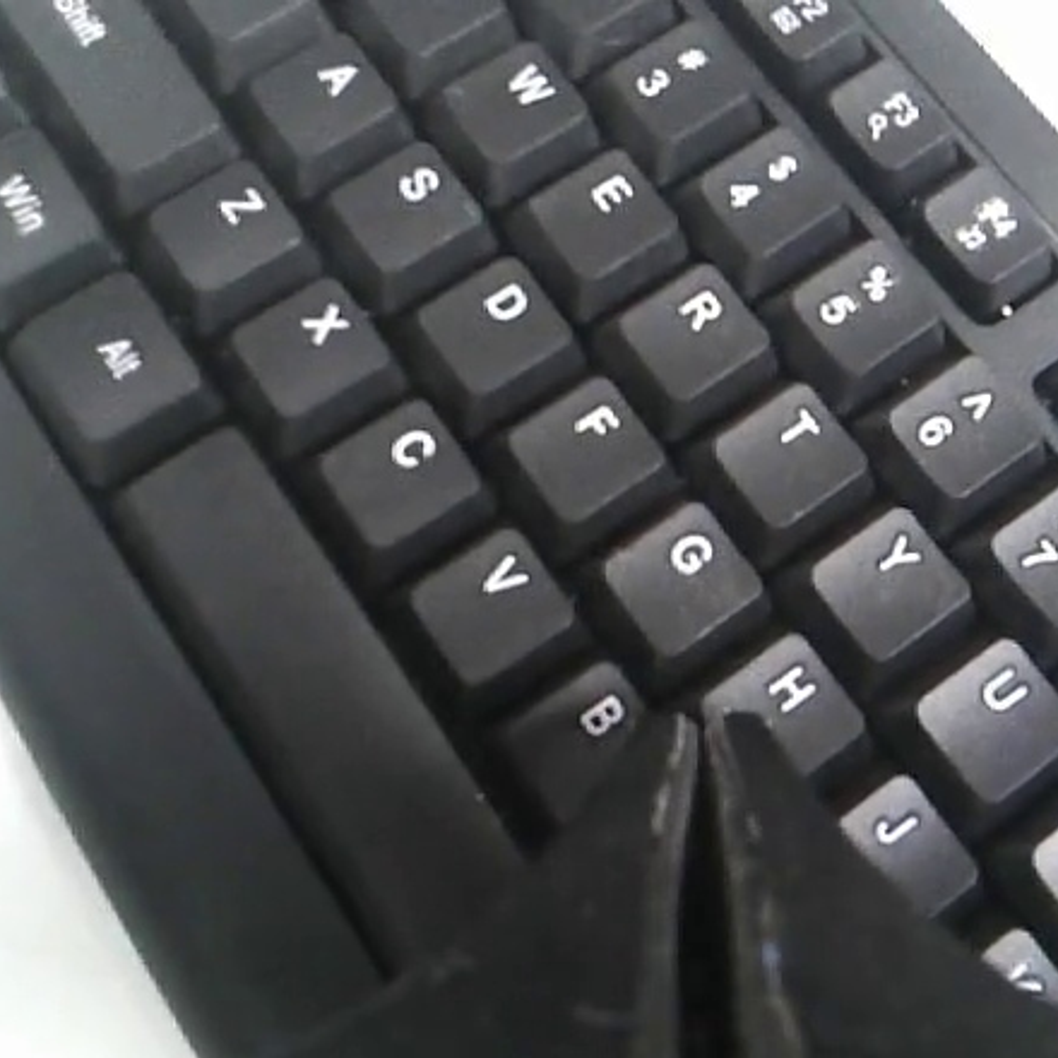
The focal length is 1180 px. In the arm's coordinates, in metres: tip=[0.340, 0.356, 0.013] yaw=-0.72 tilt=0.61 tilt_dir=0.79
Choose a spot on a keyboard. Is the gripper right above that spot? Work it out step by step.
Keyboard: pixel (441, 390)
Where the gripper would land: (695, 861)
Offset right in the picture ≈ -0.031 m
Offset up in the picture ≈ 0.053 m
Picture right, in the arm's axes = (cos(yaw), sin(yaw)) = (cos(-0.72), sin(-0.72)) = (0.752, -0.659)
Picture up, in the arm's axes = (-sin(yaw), cos(yaw)) = (0.659, 0.752)
Move = offset right * picture right + offset up * picture up = -0.031 * (0.752, -0.659) + 0.053 * (0.659, 0.752) = (0.012, 0.060) m
New position = tip + move = (0.340, 0.356) + (0.012, 0.060) = (0.352, 0.416) m
Distance to move = sqrt(0.012^2 + 0.060^2) = 0.061 m
Lined up (within 0.02 m)? 0.061 >= 0.02, so no
